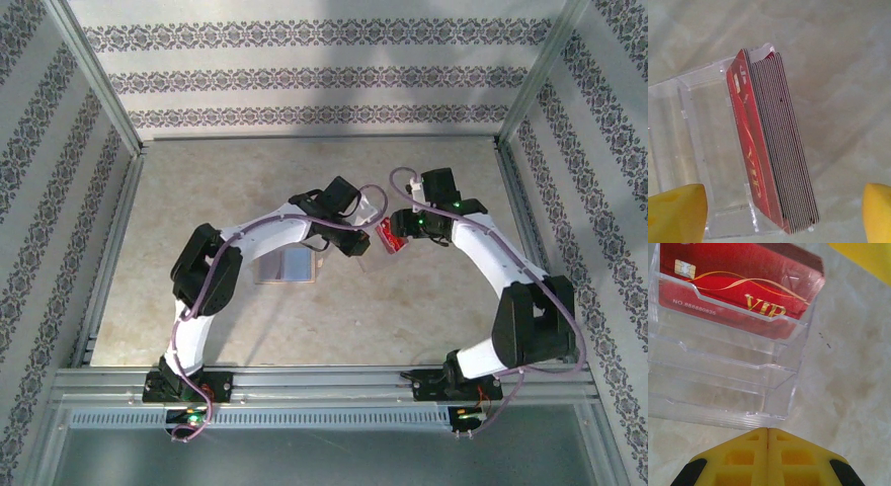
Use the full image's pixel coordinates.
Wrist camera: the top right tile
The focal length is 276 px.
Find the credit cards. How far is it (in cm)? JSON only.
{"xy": [768, 140], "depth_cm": 13.1}
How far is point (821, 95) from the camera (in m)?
0.21
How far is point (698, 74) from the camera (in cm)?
22.5
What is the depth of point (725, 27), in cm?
22.3
